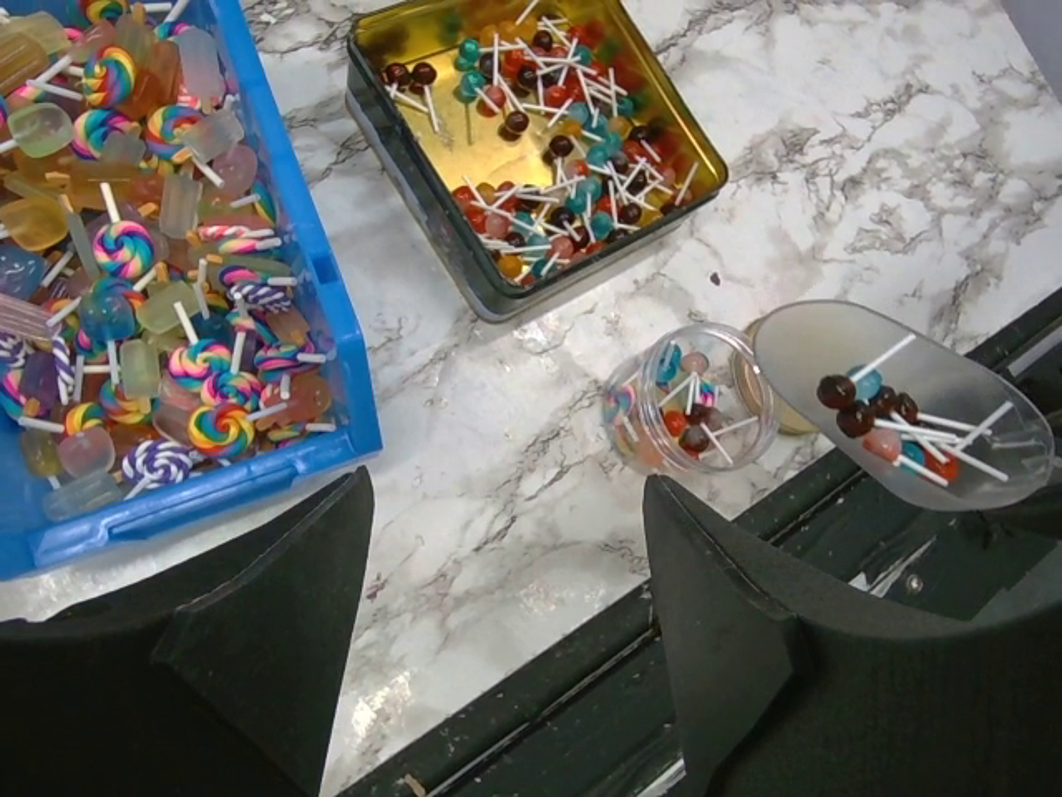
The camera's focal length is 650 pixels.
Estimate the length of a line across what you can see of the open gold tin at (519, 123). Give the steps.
Real size ~ 17.8 cm
Edges: (404, 197), (646, 43)
Size in the image = sqrt((646 - 404)**2 + (197 - 43)**2) = 287 px
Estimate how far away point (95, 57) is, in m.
0.273
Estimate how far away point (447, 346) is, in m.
0.373
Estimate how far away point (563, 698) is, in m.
0.355
